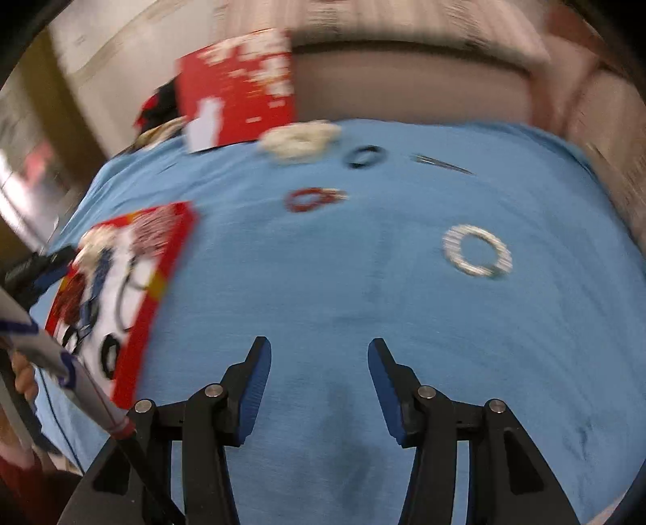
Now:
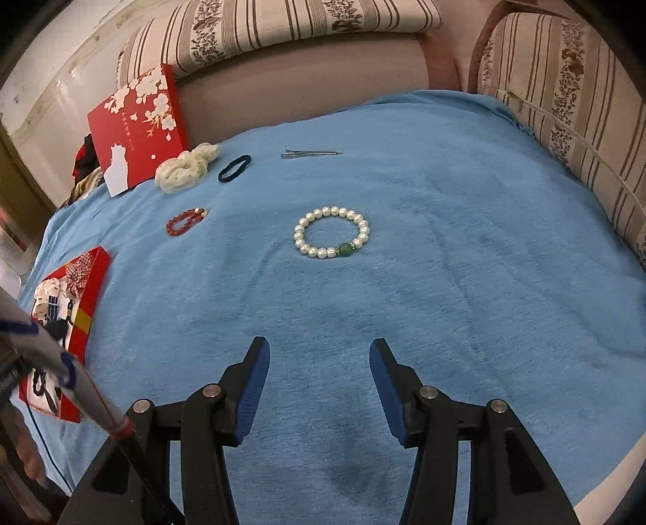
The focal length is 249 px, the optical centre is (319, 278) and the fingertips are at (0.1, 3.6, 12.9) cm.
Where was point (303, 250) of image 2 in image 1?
[453, 263]
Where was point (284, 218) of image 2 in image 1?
[430, 225]
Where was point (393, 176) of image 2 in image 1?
[519, 211]
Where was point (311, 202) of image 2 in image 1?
[453, 215]
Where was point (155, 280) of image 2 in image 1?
[268, 255]
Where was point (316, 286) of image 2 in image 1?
[469, 303]
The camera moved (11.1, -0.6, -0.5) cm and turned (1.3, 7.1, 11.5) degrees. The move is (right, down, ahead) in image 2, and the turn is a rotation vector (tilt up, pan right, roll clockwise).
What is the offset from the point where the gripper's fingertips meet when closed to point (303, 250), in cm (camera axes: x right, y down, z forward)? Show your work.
In image 1: (453, 263)
Lens distortion: too large to triangulate
Depth ~ 22.8 cm
Right of the camera = (x - centre x) * depth / focal length = (303 - 319) * 22.8 / 249 = -1.5 cm
Down from the camera = (y - centre y) * depth / focal length = (250 - 278) * 22.8 / 249 = -2.6 cm
Offset = (right, down, depth) - fingertips = (-1.5, -2.6, 22.8) - (0.1, 3.6, 12.9) = (-1.6, -6.2, 9.9) cm
Between the fingers? no
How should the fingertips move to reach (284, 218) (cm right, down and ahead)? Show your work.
In image 1: (430, 225)
Lens distortion: too large to triangulate
Depth ~ 25.7 cm
Right of the camera ~ -3.8 cm
Down from the camera ~ -6.4 cm
Offset = (right, down, depth) - fingertips = (-3.8, -6.4, 25.7) - (0.1, 3.6, 12.9) = (-3.9, -10.0, 12.8) cm
Between the fingers? no
